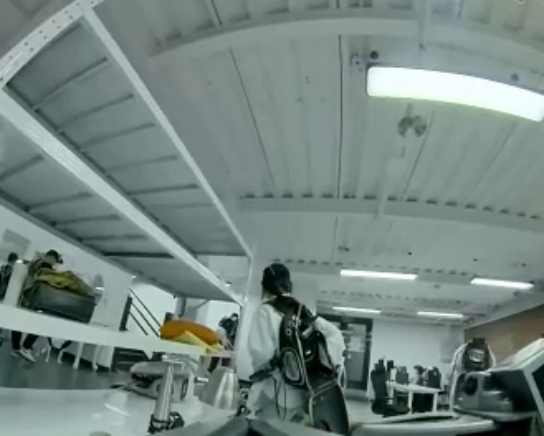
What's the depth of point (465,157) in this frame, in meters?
about 2.057 m
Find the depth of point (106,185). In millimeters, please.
about 664 mm
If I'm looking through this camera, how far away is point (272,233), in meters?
about 3.875 m
